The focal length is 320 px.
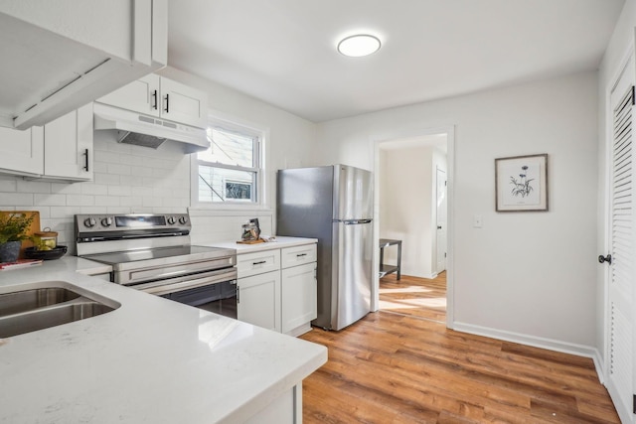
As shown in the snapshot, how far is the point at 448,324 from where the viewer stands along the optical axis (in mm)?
3277

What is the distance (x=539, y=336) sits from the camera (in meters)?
2.85

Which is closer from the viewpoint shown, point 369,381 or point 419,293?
point 369,381

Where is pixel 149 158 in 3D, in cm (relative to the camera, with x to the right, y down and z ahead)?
(-132, -42, 250)

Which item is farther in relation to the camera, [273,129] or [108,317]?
[273,129]

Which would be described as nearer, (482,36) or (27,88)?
(27,88)

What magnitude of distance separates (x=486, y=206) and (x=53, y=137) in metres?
3.38

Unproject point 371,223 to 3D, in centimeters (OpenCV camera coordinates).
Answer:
(63, 14, 375)

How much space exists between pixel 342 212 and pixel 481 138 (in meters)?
1.54

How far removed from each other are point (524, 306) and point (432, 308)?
3.88ft

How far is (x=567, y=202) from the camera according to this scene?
274cm

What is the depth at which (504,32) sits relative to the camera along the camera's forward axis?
2.12 metres

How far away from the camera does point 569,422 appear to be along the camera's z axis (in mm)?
1814

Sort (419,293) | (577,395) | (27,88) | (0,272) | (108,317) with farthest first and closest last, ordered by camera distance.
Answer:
1. (419,293)
2. (577,395)
3. (0,272)
4. (108,317)
5. (27,88)

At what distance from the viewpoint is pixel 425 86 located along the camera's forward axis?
3018 millimetres

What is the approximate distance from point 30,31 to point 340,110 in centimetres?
351

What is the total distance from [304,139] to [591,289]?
3.27 m

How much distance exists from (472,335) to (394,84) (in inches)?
99.4

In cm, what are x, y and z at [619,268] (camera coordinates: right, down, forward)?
(183, 34, 194)

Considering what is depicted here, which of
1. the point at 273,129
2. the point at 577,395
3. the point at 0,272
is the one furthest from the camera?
the point at 273,129

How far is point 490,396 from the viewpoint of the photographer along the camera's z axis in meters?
2.06

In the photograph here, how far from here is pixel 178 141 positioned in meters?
2.37

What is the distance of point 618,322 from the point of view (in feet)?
6.31
